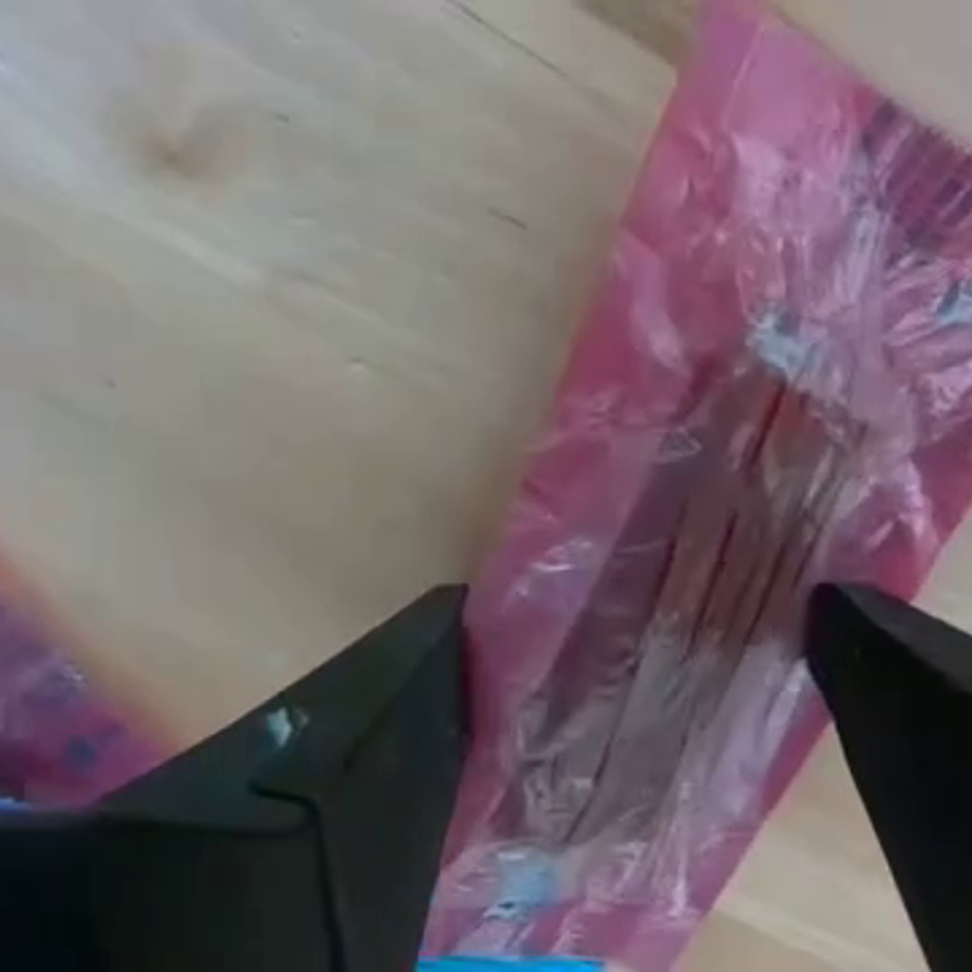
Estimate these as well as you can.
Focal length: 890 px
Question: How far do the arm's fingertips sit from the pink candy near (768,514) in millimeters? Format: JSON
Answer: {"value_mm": 21}

